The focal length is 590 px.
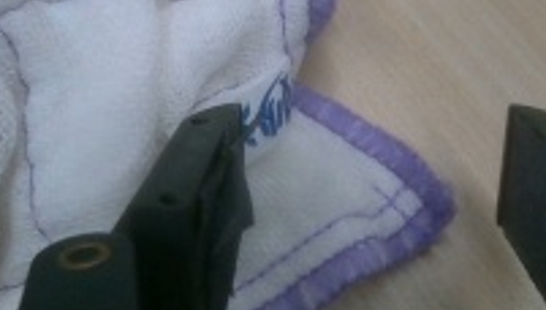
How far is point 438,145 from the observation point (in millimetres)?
120

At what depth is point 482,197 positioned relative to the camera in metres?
0.116

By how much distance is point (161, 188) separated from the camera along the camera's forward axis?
7.2 cm

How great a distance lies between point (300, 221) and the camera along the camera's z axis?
11.0 centimetres

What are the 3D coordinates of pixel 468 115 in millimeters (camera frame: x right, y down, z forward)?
(41, -8, 121)

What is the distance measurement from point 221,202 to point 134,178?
0.027 metres

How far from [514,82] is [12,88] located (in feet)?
0.319

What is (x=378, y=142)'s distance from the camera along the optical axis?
0.386 ft

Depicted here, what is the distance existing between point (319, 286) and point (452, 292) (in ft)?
0.083

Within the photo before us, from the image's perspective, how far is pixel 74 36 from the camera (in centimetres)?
9.9

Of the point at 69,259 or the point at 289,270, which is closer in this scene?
the point at 69,259

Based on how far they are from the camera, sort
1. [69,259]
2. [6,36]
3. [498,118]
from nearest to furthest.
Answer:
[69,259] < [6,36] < [498,118]

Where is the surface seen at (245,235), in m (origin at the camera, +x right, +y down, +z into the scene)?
(-0.005, 0.014, 0.109)

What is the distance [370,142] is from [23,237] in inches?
2.54

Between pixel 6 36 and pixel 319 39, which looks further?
pixel 319 39

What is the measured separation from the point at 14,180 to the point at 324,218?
53 millimetres

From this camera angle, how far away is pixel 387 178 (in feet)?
0.375

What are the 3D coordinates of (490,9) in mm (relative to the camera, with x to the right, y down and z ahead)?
(50, -33, 130)

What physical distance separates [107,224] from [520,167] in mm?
66

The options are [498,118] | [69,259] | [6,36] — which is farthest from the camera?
[498,118]

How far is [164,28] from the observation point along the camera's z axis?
0.105m

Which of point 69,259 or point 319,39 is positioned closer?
point 69,259

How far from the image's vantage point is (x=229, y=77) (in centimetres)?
10.8
